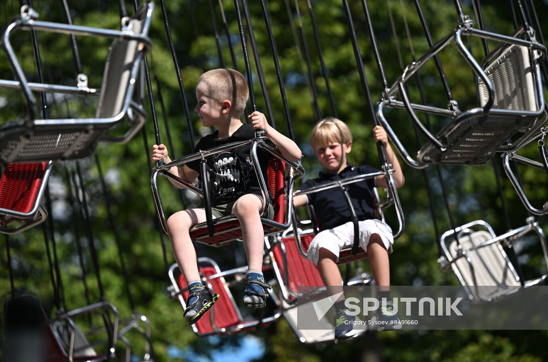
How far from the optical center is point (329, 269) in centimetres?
980

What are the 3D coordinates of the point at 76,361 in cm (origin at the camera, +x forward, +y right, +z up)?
(1339, -170, -155)

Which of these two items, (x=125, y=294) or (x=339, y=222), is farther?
(x=125, y=294)

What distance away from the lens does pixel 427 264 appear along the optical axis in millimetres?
26386

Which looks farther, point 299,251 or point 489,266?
point 489,266

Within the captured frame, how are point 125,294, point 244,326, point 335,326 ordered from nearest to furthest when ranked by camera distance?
1. point 335,326
2. point 244,326
3. point 125,294

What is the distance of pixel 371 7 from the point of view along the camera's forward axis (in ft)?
88.6

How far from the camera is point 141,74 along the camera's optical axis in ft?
20.2

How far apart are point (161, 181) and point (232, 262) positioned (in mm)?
5454

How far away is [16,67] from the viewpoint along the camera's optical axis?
561 centimetres

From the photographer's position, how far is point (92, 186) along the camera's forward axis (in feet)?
86.1

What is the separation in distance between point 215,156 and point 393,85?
1201 mm

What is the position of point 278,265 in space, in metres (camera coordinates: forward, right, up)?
(12.18, 0.03, -0.66)

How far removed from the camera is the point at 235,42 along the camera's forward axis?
26299 millimetres

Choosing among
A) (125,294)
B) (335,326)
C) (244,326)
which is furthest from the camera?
(125,294)

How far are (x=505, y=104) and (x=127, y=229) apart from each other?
19.0 metres

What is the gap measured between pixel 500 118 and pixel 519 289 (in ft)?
17.6

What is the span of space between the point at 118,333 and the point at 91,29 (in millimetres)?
7913

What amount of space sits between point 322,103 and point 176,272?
3.93 meters

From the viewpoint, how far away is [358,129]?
25248 mm

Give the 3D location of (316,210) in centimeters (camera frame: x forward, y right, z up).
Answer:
(1048, 29, -20)

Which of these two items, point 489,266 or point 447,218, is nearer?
point 489,266

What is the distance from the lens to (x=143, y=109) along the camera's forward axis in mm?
6232
